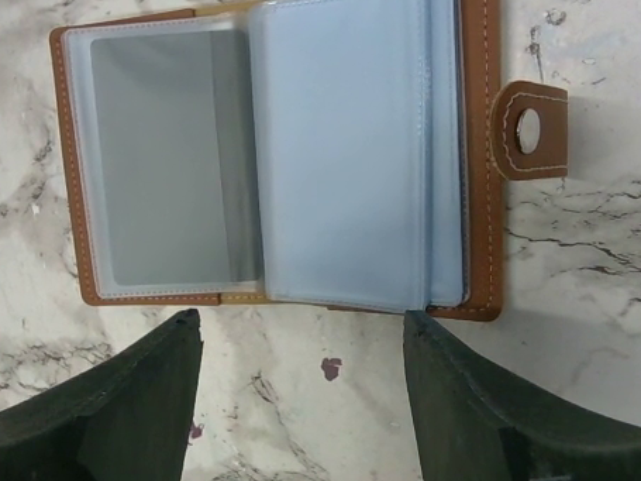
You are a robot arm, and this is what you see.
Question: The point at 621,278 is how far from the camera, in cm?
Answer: About 14.6 centimeters

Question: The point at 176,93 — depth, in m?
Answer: About 0.186 meters

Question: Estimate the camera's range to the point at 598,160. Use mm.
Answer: About 145 millimeters

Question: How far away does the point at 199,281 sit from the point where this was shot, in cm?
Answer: About 19.6 centimeters

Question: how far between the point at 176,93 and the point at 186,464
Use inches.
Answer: About 6.3 inches

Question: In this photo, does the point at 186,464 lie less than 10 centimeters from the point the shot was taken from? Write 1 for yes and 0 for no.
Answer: 0

